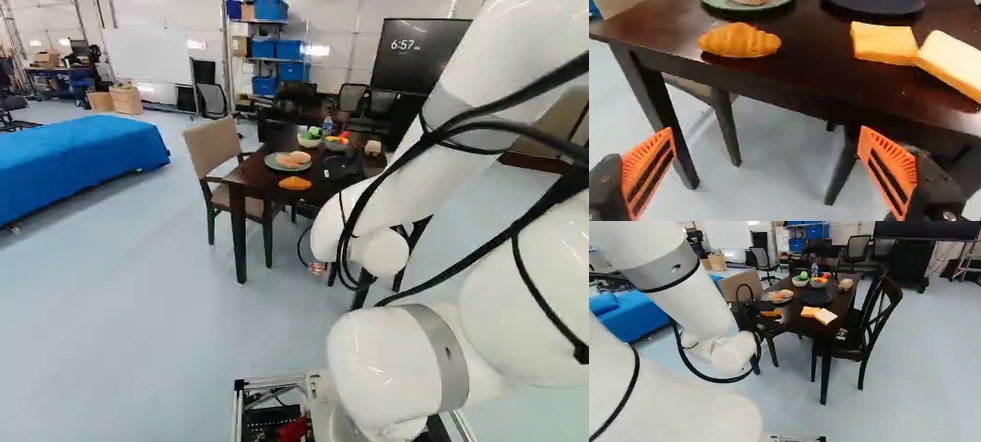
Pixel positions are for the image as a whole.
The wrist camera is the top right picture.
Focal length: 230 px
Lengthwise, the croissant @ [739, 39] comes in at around 14.1 cm.
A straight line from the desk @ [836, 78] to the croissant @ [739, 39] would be 16.8 cm long.
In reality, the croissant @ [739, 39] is 6.1 cm wide.
